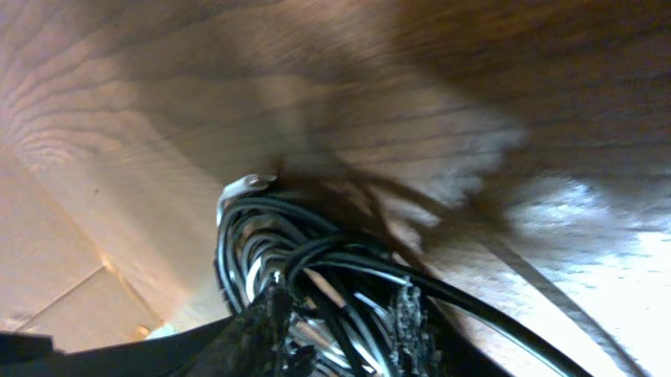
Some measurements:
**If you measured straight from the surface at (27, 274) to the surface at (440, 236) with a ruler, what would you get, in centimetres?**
Approximately 91.4 centimetres

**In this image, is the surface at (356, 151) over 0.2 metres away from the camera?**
No

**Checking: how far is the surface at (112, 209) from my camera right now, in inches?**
Approximately 14.3 inches

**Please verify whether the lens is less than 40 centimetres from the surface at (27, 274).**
No

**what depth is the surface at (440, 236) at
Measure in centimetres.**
Approximately 9.1 centimetres

